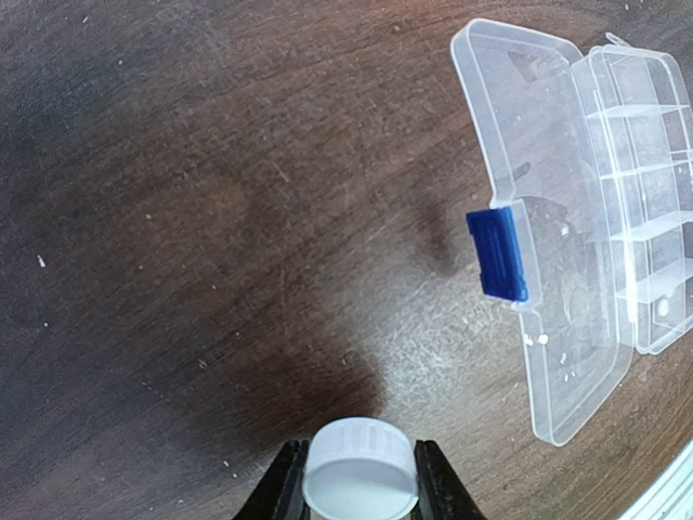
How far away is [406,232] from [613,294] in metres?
0.10

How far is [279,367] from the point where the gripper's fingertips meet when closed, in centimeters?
3.7

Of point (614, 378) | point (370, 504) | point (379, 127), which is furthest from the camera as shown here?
point (614, 378)

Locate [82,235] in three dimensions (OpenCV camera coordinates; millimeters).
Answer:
(-87, -11, 93)

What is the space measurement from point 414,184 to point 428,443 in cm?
7.6

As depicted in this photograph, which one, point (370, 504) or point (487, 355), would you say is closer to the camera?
point (370, 504)

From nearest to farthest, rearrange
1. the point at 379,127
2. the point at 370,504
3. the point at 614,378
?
the point at 370,504 → the point at 379,127 → the point at 614,378

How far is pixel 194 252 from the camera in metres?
0.10

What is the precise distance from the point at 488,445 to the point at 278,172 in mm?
124

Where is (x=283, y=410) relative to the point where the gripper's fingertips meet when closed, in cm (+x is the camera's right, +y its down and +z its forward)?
(-2.5, -0.8, 1.7)

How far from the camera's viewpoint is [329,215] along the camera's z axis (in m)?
0.11

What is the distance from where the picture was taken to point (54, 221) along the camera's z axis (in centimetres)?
9.1

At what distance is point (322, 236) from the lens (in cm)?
10.6

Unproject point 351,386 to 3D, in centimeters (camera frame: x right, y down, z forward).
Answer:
(-0.2, 3.7, 11.3)

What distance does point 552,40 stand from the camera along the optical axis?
0.11m

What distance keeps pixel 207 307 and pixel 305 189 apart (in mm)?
46

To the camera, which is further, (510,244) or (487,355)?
(487,355)

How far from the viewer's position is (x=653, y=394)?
144 millimetres

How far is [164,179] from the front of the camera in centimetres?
9.7

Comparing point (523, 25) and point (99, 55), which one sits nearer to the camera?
point (99, 55)

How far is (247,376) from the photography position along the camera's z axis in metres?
0.11

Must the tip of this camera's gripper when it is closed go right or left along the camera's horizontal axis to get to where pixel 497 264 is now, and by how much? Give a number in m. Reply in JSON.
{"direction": "right", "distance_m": 0.036}

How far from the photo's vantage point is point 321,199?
105mm

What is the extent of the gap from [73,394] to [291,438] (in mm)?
81

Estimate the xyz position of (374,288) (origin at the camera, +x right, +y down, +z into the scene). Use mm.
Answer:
(5, 5, 111)

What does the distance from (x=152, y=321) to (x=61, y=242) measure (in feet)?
0.14

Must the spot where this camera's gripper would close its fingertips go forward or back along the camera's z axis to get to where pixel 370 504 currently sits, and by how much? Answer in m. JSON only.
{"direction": "back", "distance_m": 0.017}
